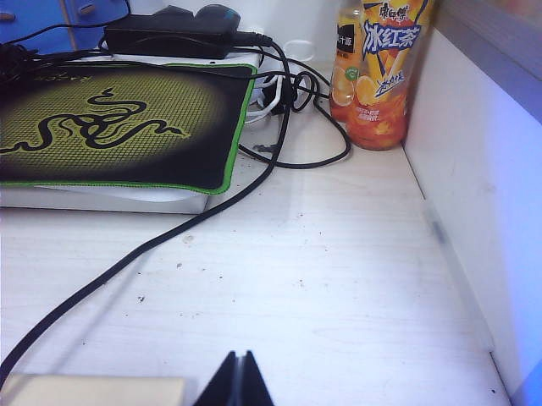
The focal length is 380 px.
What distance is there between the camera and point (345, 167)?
15.96 inches

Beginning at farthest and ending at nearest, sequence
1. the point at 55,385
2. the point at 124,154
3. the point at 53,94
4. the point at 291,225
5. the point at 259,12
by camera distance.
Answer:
the point at 259,12 → the point at 53,94 → the point at 291,225 → the point at 124,154 → the point at 55,385

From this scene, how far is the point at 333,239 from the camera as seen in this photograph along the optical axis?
1.044ft

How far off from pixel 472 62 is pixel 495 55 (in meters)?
0.033

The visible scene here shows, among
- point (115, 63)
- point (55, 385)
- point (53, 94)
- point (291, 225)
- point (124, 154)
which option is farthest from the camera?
point (115, 63)

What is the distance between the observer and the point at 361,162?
41.2cm

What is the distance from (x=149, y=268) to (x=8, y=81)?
288mm

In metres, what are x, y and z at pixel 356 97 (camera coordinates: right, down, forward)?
(0.087, -0.113, 0.419)

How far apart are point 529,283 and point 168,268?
0.233 meters

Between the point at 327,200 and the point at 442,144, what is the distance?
110mm

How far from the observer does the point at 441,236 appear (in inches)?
12.55

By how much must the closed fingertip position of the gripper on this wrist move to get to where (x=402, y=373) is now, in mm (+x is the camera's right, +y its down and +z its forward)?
(84, 64, 133)

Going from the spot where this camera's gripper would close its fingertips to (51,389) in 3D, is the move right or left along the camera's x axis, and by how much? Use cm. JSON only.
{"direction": "left", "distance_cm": 11.6}

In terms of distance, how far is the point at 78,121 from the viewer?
1.126 ft

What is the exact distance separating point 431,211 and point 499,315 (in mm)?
125

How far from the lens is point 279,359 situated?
0.235m

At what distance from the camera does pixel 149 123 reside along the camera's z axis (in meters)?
0.341

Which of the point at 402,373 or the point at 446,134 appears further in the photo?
the point at 446,134

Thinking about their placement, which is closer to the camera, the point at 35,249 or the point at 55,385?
the point at 55,385

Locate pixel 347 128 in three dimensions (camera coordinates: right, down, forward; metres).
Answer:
(0.084, -0.086, 0.448)

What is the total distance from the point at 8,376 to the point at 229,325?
5.09 inches

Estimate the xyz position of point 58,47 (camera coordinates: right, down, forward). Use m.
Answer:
(-0.268, -0.190, 0.476)

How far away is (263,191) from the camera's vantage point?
0.369 m

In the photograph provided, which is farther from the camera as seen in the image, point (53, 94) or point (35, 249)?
point (53, 94)

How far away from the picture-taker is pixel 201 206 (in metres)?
0.329

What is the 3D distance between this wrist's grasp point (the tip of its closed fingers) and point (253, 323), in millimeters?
164

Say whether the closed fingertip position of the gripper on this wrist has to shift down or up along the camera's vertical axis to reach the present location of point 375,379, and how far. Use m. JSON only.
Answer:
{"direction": "down", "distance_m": 0.066}
